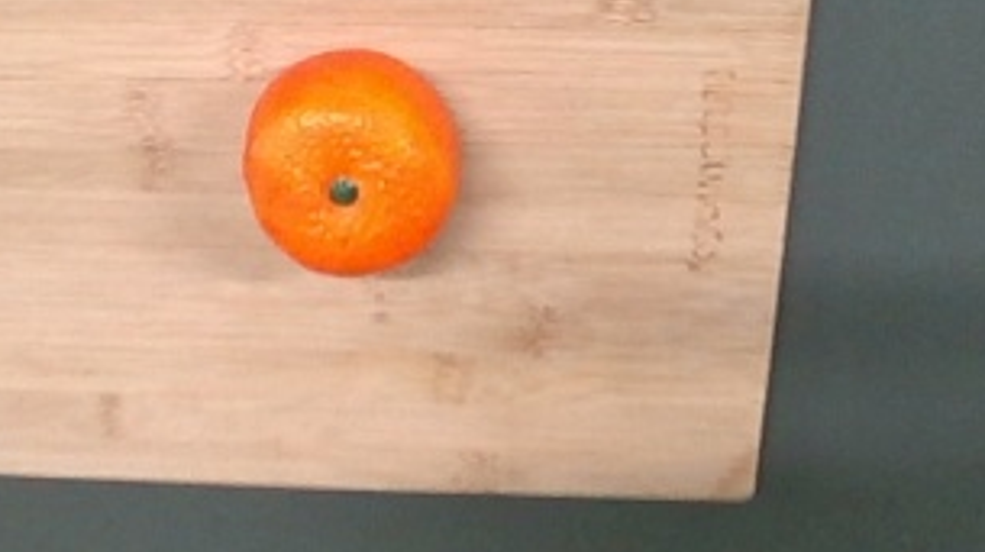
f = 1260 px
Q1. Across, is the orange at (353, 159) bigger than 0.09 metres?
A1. nope

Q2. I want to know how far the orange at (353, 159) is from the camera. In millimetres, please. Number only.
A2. 362

